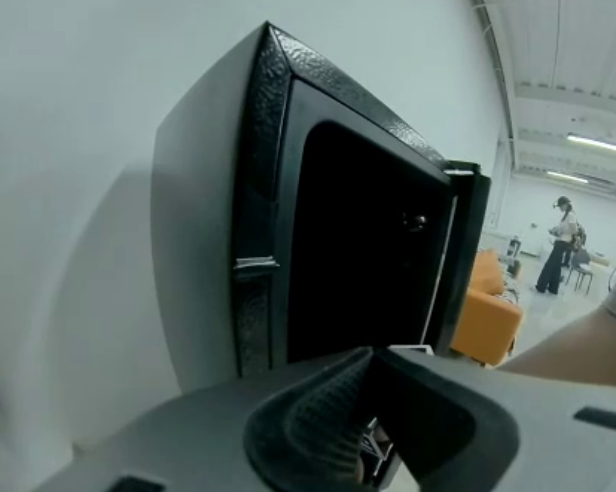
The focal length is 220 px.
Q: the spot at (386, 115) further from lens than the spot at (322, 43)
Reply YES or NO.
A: NO.
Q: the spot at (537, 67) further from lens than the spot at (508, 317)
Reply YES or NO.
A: YES.
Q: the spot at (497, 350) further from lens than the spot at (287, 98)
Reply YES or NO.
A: YES.
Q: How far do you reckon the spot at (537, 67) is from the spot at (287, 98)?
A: 127.3 in.
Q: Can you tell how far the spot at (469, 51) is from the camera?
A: 39.8 in.
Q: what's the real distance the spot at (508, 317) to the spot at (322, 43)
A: 55.4 in.
